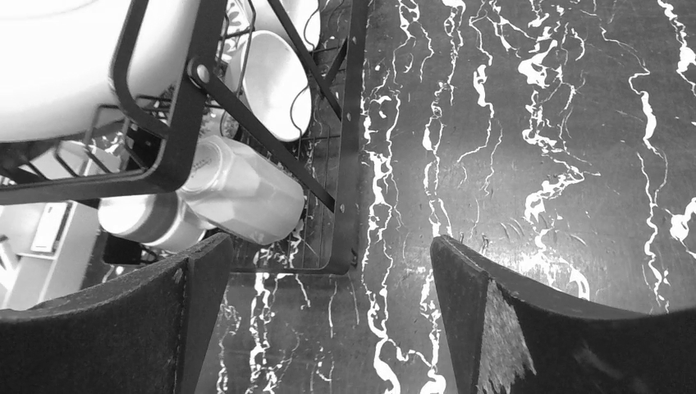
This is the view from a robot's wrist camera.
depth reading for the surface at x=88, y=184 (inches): 6.6
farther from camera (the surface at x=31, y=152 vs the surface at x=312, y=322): surface at x=312, y=322
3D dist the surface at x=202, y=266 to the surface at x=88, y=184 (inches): 3.7
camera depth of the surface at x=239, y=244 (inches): 16.6
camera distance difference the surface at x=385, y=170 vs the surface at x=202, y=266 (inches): 10.7
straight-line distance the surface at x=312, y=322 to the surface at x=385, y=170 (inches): 7.0
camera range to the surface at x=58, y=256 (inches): 18.1
